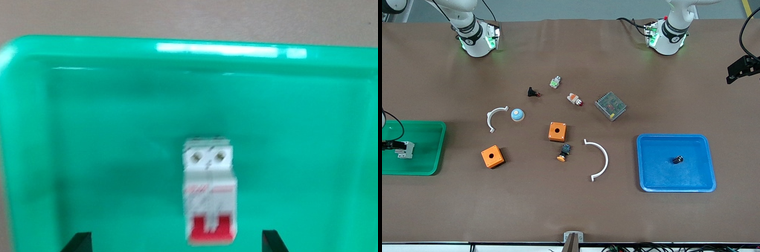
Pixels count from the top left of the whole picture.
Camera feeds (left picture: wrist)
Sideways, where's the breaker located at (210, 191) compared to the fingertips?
Right by 2.1 centimeters.
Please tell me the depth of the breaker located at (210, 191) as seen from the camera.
Approx. 19.8 centimeters.
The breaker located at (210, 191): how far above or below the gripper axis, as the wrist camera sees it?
Up by 1.4 centimeters.
